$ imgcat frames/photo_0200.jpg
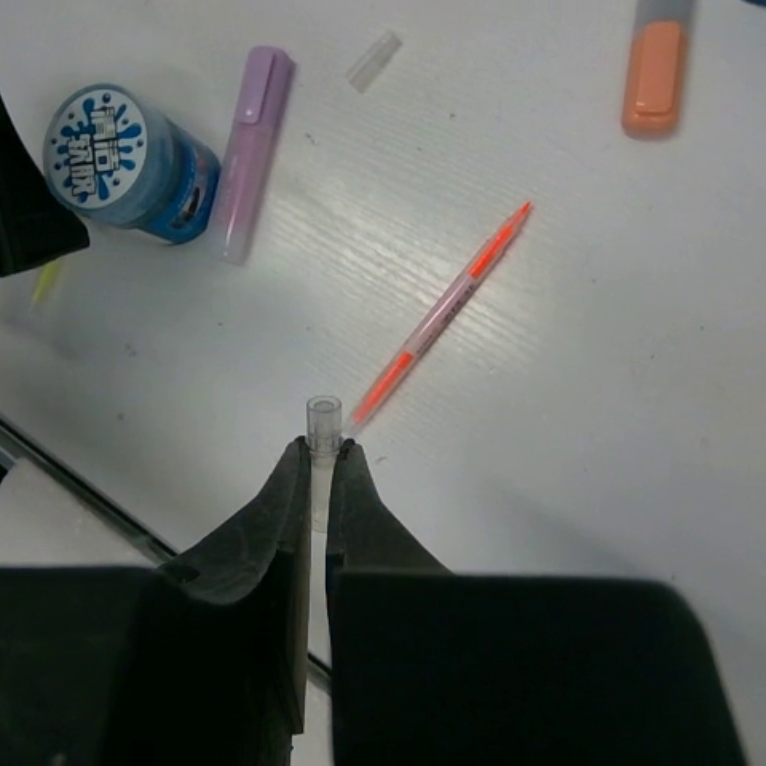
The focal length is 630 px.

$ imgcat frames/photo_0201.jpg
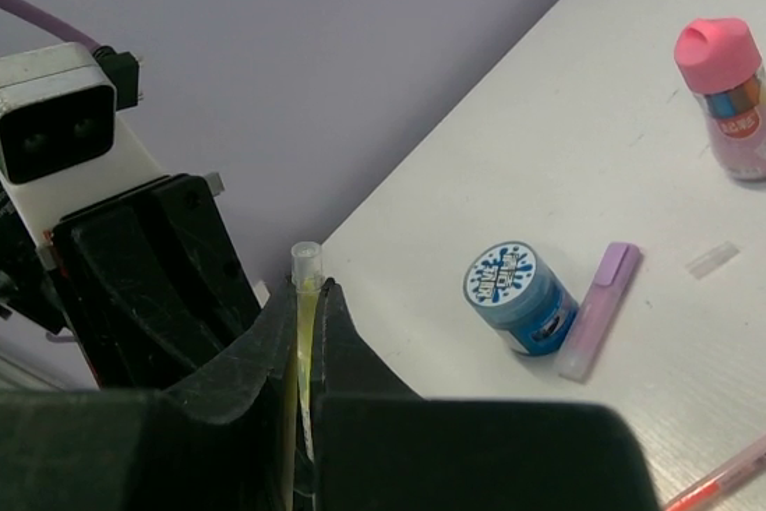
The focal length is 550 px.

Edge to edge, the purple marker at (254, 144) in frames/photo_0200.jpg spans 2.5 centimeters.
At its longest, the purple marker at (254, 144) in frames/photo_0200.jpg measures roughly 11.5 centimeters.
